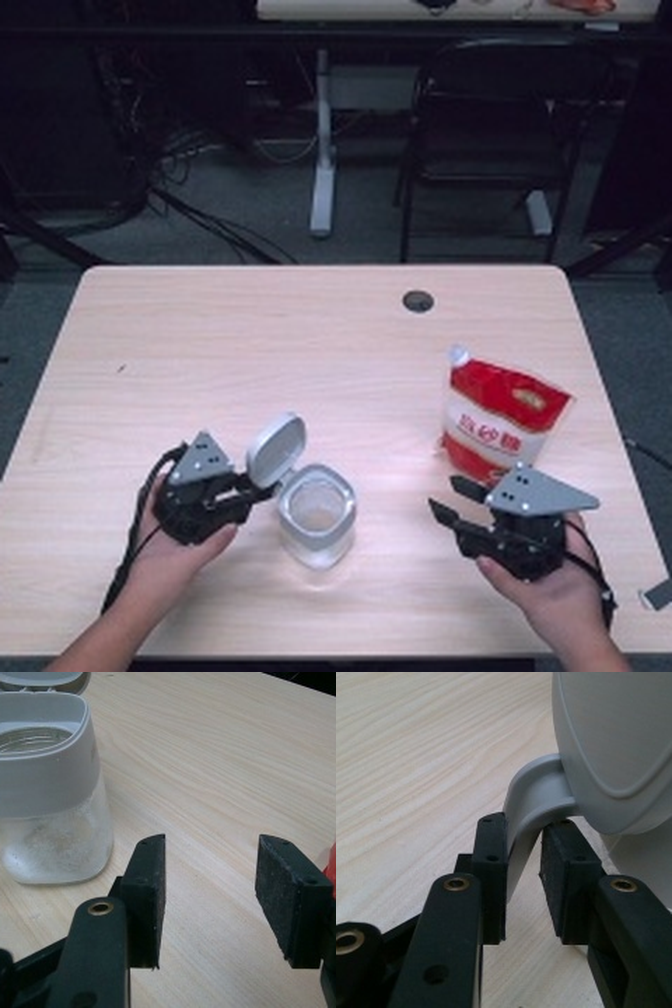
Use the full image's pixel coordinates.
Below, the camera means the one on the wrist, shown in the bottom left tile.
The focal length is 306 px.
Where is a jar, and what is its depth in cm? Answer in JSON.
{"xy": [30, 783], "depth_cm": 14.6}
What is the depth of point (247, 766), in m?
0.324
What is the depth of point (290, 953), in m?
0.079
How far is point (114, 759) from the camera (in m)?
0.325
